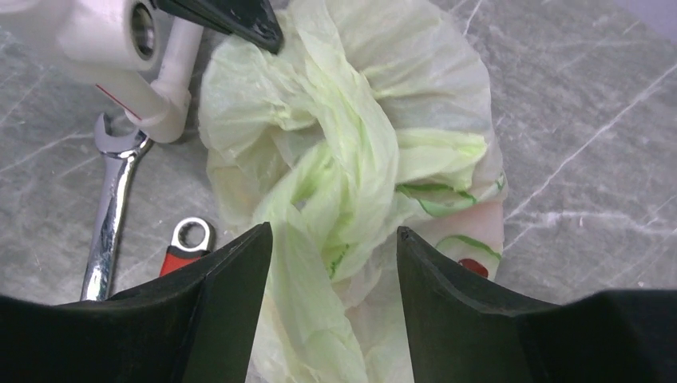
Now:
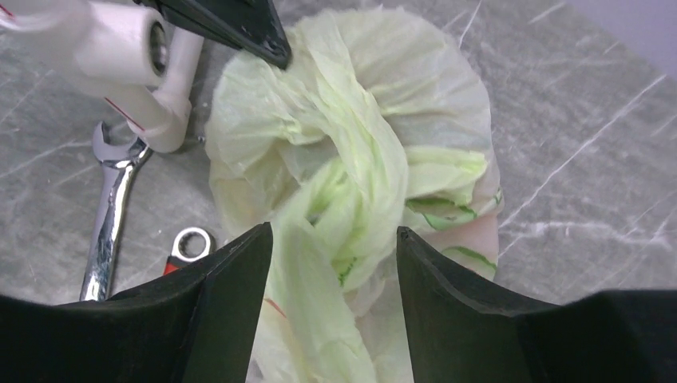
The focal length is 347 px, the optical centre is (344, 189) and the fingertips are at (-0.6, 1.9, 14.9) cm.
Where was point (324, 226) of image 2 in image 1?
[310, 211]
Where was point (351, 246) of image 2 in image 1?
[340, 233]
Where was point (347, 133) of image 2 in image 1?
[333, 113]
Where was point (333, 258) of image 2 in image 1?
[323, 246]
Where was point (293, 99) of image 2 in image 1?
[283, 83]
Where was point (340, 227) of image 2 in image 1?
[327, 213]
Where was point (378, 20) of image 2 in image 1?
out of view
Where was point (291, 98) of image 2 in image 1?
[281, 82]
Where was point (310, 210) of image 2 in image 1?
[297, 195]
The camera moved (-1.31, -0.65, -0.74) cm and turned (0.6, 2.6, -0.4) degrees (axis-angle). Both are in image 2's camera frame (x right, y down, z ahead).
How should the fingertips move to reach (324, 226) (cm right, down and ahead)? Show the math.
Match in image 1: (310, 211)
Lens distortion: small
Corrected for the turn = (310, 211) rotated by (-0.6, -2.6, 0.4) degrees = (294, 214)
Disparity in x = 294 - 324 = -30 px
Pixels from centre = 294 - 344 = -50 px
Depth = (focal length * move right - pixels from centre * move ahead) / disparity = (347 * (-1.31) - (-50) * (-0.74)) / (-30) = (-454.57 - 37) / (-30) = -491.57 / (-30) = 16.4 cm
Right of the camera = (x - centre x) * depth / focal length = (324 - 344) * 16.4 / 347 = -0.9 cm
Down from the camera = (y - centre y) * depth / focal length = (226 - 189) * 16.4 / 347 = 1.7 cm
Offset = (right, down, depth) - fingertips = (-0.9, 1.7, 16.4) - (-0.6, 1.9, 14.9) = (-0.3, -0.2, 1.5) cm
Between the fingers? maybe
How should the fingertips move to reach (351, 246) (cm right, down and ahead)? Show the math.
Match in image 1: (340, 233)
Lens distortion: small
Corrected for the turn = (340, 233) rotated by (-0.6, -2.6, 0.4) degrees = (324, 237)
Disparity in x = 324 - 351 = -27 px
Pixels from centre = 324 - 344 = -20 px
Depth = (focal length * move right - pixels from centre * move ahead) / disparity = (347 * (-1.31) - (-20) * (-0.74)) / (-27) = (-454.57 - 14.8) / (-27) = -469.37 / (-27) = 17.4 cm
Right of the camera = (x - centre x) * depth / focal length = (351 - 344) * 17.4 / 347 = 0.4 cm
Down from the camera = (y - centre y) * depth / focal length = (246 - 189) * 17.4 / 347 = 2.9 cm
Offset = (right, down, depth) - fingertips = (0.4, 2.9, 17.4) - (-0.6, 1.9, 14.9) = (1.0, 1.0, 2.5) cm
Between the fingers? no
